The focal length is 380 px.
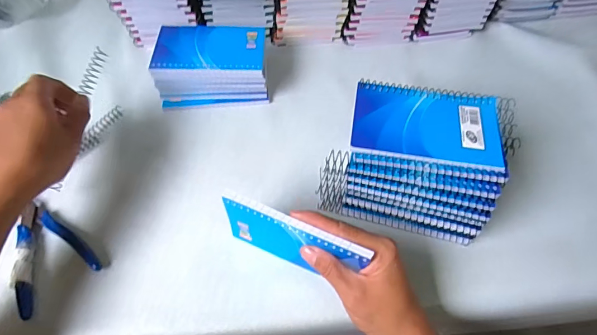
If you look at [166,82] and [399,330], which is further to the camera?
[166,82]

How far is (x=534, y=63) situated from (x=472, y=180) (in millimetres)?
301

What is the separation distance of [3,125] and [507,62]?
582 mm

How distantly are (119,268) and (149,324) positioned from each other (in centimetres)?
6.2

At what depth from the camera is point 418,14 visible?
20.38 inches

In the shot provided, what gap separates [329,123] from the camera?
458mm

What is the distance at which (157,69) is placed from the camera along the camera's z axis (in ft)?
1.437

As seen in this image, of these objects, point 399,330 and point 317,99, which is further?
point 317,99

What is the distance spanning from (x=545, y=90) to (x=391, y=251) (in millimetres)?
350

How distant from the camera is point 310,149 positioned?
0.441 meters

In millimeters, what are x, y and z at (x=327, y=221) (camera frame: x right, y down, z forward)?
(23, 43, 303)

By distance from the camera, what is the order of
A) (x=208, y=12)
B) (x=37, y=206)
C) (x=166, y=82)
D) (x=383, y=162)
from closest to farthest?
(x=383, y=162) → (x=37, y=206) → (x=166, y=82) → (x=208, y=12)

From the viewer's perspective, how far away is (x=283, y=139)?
0.451 metres

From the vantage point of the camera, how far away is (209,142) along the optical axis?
44.7cm

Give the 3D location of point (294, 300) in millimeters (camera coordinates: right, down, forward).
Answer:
(-3, 121, 349)

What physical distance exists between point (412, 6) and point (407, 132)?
0.252m

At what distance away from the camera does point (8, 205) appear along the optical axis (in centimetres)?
30.1

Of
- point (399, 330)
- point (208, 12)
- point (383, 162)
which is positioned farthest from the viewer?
point (208, 12)

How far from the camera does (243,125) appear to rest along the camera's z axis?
1.512 ft

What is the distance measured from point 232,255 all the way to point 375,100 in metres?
0.202

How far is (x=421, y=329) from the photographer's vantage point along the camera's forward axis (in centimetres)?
29.4

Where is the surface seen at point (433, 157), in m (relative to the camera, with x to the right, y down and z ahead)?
(0.116, -0.008, 0.330)

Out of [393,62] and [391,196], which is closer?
[391,196]
